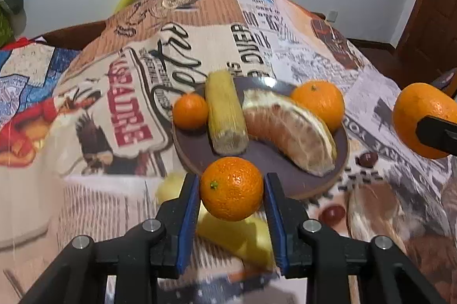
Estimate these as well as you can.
The dark plate located at (196, 154), compared to the peeled pomelo segment, appears on the left side in the image.
Pushing the dark plate located at (196, 154) to the large orange located at (231, 184) moves it, in depth from the camera, closer
versus the peeled pomelo segment, the large orange located at (231, 184) in camera depth: closer
